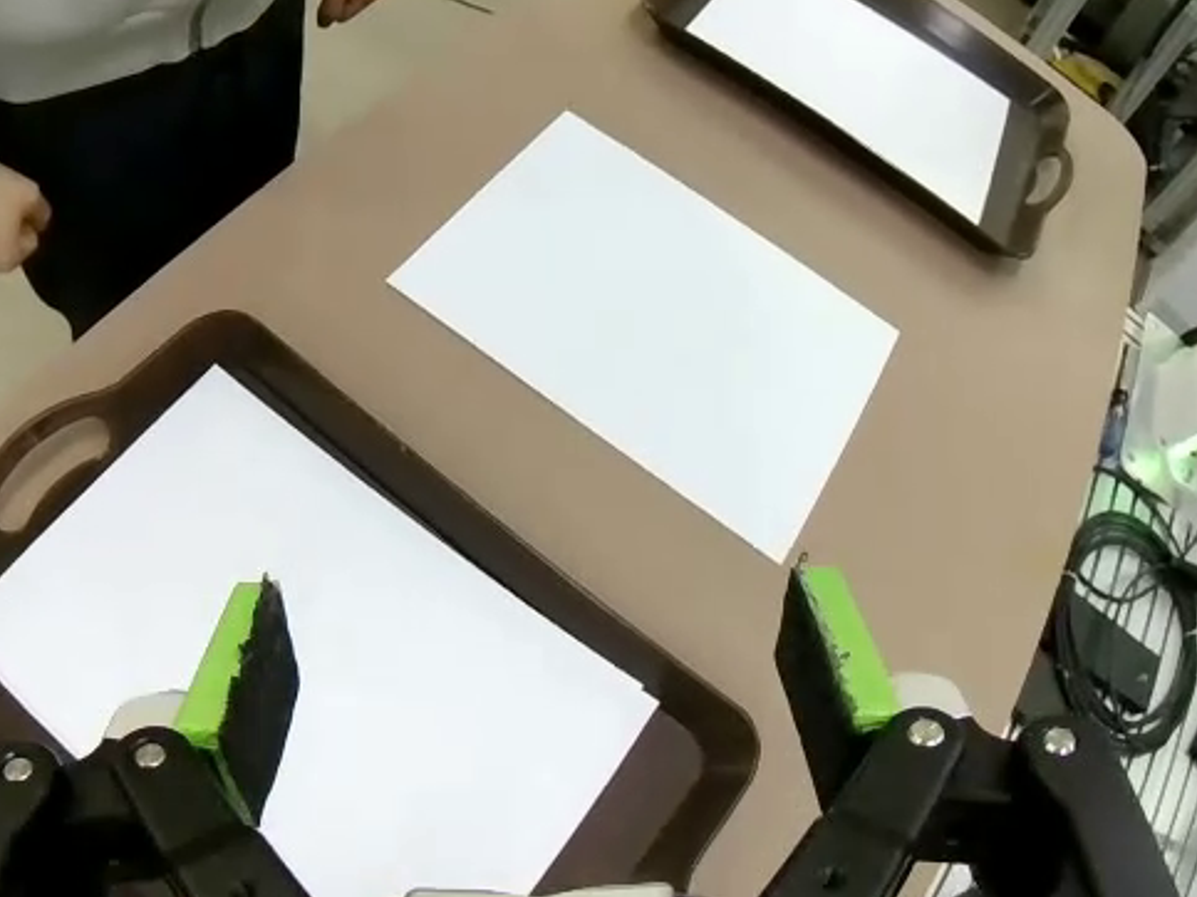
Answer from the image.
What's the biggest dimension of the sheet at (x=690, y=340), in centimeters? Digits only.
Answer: 29.7
